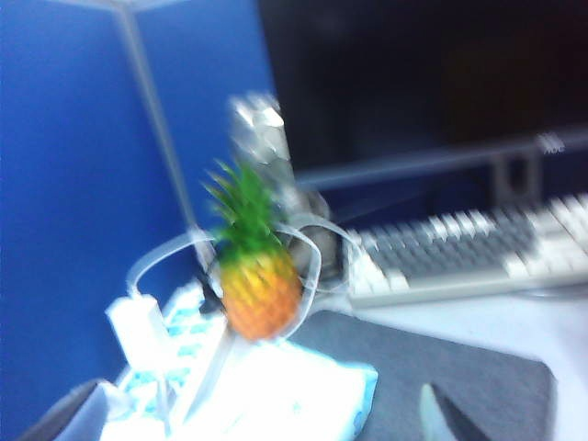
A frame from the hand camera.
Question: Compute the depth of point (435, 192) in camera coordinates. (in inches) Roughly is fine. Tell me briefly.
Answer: Point (435, 192) lies at roughly 26 in from the camera.

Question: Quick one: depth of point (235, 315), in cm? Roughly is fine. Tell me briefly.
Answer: Looking through the camera, point (235, 315) is about 51 cm away.

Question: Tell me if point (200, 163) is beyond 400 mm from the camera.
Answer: Yes.

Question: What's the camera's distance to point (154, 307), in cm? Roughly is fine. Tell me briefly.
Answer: The depth of point (154, 307) is 48 cm.

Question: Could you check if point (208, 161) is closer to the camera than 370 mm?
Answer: No.

